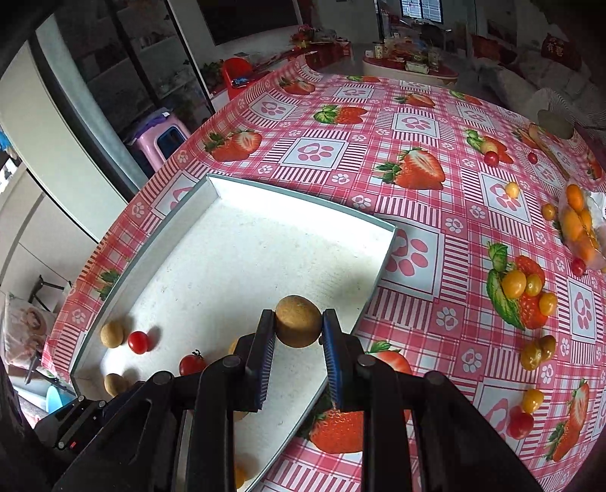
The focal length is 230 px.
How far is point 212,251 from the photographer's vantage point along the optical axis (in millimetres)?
216

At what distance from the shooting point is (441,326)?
0.471 ft

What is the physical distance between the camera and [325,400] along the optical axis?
13.6cm

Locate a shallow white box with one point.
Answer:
[385,241]

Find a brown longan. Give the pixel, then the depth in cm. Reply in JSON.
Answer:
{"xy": [298, 320], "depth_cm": 11.0}

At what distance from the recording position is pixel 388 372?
6.9 cm

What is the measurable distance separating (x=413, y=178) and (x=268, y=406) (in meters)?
0.254

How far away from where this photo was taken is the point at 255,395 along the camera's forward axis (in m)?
0.066

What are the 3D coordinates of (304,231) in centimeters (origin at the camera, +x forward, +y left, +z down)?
(20.5, -0.6, -2.4)

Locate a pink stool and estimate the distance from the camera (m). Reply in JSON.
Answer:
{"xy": [163, 139], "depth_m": 1.031}

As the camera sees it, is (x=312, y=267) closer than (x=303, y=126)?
Yes

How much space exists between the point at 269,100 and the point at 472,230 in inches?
15.71

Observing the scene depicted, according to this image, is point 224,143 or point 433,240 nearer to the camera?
point 433,240

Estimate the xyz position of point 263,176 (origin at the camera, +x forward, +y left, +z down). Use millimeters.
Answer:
(268, 41, -99)

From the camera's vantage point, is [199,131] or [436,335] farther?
[199,131]

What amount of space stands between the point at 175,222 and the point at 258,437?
0.216 m

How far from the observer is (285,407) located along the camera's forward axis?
0.134 m

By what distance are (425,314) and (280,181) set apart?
20.4cm

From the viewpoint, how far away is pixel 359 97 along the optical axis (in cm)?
35.7

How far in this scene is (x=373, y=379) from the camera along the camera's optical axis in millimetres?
66
